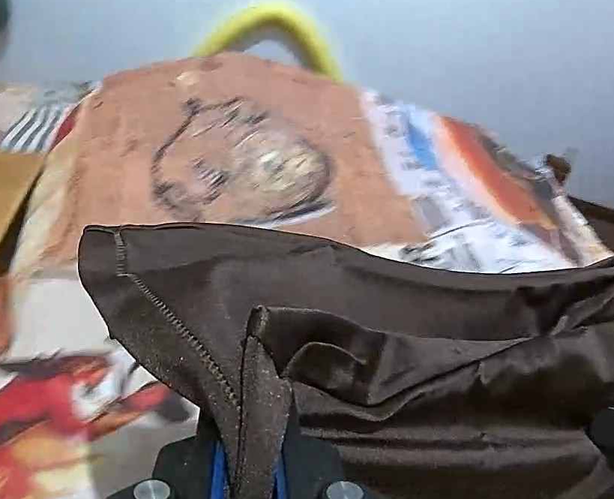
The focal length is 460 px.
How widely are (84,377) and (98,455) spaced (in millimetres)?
72

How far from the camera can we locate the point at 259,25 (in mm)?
1289

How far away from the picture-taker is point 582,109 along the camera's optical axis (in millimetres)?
1553

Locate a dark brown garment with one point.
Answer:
[435,375]

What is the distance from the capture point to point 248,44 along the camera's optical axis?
133.1cm

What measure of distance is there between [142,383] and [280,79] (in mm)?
555

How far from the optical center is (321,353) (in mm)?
124

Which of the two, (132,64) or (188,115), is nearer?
(188,115)

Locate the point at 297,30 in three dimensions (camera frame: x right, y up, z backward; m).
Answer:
(-0.014, 0.675, -1.310)

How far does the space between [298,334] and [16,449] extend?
219 millimetres

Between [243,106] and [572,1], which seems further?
[572,1]

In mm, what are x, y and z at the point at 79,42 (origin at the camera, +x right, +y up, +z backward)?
(-704, 684, -1242)

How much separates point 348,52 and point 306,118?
0.872m

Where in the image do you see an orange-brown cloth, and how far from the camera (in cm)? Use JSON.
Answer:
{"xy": [233, 142], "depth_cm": 57.8}

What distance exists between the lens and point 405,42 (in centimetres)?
137.3

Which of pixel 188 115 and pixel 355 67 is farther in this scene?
pixel 355 67

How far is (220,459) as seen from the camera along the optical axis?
0.273 feet

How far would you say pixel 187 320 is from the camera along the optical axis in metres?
0.109

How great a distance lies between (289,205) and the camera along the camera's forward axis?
534mm
